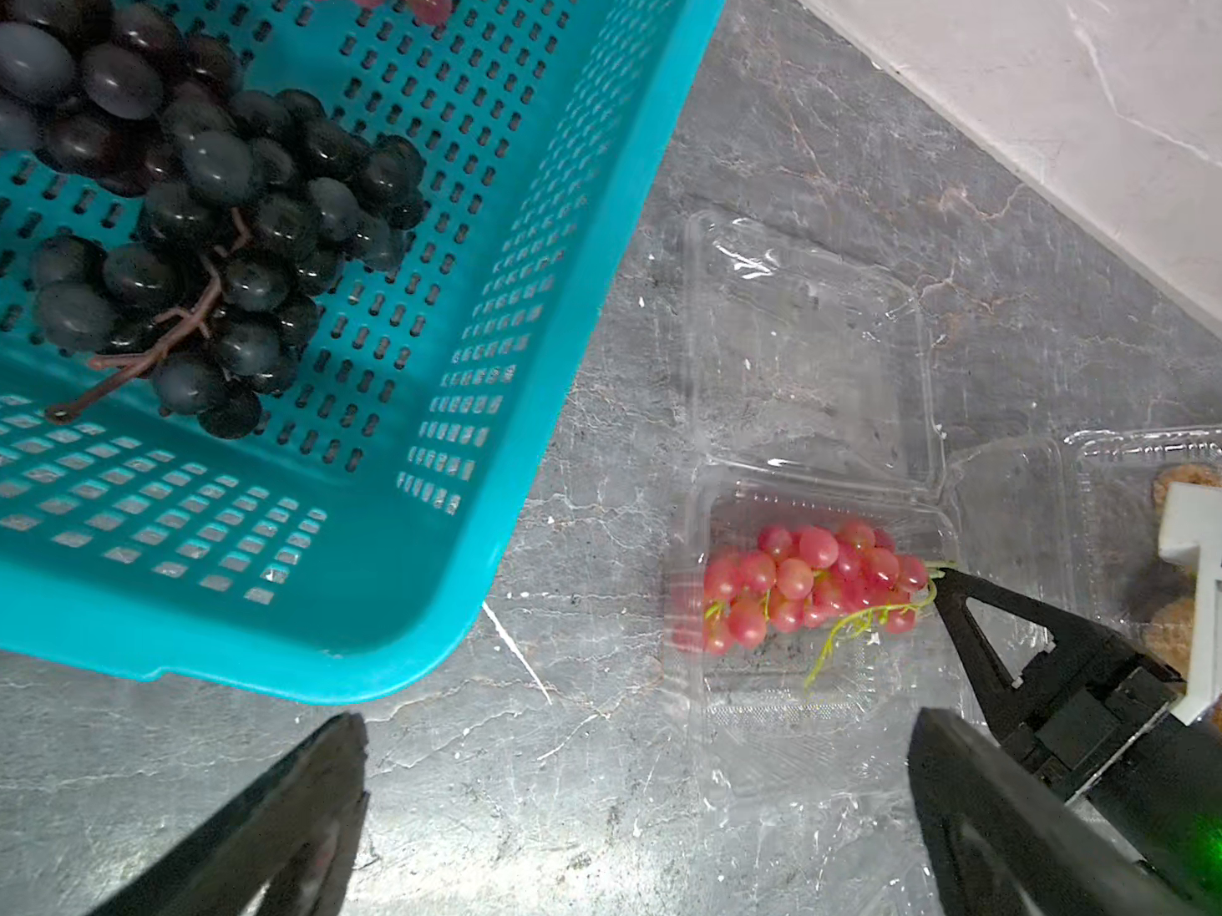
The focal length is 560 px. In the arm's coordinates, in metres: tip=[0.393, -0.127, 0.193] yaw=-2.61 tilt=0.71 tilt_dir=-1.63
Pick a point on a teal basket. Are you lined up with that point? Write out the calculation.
Teal basket: at (285, 560)
Spot straight below the gripper: (474, 596)
Gap right in the image ~ -0.066 m
Gap up in the image ~ 0.024 m
Image right, in the arm's axes = (cos(yaw), sin(yaw)) = (cos(-2.61), sin(-2.61)) = (-0.862, -0.507)
Image up, in the arm's axes = (-sin(yaw), cos(yaw)) = (0.507, -0.862)
Move = gap right * image right + gap up * image up = -0.066 * (-0.862, -0.507) + 0.024 * (0.507, -0.862) = (0.069, 0.013) m
Target = tip + move = (0.393, -0.127) + (0.069, 0.013) = (0.462, -0.114) m
Distance to move = sqrt(0.069**2 + 0.013**2) = 0.070 m
Lined up (within 0.02 m)? 0.070 >= 0.02, so no
